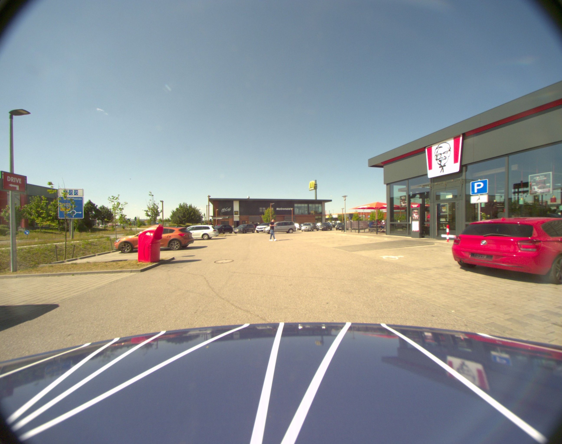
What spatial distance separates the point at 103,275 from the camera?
6.62 meters

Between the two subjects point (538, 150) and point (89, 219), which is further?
point (89, 219)

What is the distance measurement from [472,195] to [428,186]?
2.59 metres

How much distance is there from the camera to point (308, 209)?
69.2m

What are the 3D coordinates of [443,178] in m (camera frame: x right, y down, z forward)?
(9.39, -2.65, 11.45)

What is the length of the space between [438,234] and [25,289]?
17.9 metres

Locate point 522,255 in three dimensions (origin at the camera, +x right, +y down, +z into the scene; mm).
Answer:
(5106, 654, 4193)

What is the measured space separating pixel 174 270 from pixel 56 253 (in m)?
16.6

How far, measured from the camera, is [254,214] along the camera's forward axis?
64.2m

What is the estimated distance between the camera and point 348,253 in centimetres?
930

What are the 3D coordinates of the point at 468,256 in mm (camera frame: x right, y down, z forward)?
(4729, 814, 4995)

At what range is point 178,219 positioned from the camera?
42812 mm

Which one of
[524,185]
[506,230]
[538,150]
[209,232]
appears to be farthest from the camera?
[209,232]

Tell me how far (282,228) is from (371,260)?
66.4ft

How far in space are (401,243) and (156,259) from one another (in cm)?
1258

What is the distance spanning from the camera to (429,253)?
8.56 metres

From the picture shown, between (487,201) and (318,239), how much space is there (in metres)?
10.0

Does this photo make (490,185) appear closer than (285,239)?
Yes

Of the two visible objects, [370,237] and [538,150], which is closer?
[538,150]

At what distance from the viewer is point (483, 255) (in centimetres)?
473

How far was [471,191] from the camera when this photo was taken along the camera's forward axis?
28.5 ft

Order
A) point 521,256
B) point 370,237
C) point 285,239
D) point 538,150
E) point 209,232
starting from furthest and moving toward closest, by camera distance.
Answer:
1. point 209,232
2. point 285,239
3. point 370,237
4. point 538,150
5. point 521,256

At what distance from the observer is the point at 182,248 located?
44.4 ft
